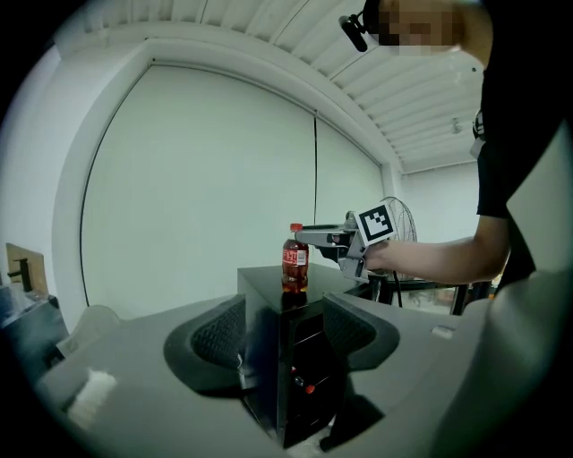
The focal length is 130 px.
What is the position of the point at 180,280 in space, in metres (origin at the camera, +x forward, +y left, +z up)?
(0.633, 0.608, -0.304)

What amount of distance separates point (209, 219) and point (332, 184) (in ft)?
3.84

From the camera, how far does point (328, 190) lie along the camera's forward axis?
4.197ft

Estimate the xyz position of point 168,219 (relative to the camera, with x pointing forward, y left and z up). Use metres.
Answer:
(0.612, 0.651, 0.046)

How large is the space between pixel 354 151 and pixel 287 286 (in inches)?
79.25

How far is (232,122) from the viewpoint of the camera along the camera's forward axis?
78.7 centimetres

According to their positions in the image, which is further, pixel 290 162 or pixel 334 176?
pixel 334 176

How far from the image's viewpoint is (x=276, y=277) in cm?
40.7

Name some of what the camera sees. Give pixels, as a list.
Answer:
- fridge [300,358]

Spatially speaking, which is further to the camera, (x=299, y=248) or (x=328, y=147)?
(x=328, y=147)

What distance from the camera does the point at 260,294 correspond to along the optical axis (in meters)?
0.28

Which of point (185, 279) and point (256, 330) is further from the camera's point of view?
point (185, 279)

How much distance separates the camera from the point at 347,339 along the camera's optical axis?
6.1cm

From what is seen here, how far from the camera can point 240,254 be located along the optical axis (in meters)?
0.83

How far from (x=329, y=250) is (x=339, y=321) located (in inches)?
9.29

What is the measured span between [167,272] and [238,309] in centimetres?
84.3

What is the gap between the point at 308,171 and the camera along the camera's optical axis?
1147mm

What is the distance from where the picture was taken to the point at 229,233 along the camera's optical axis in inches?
31.41
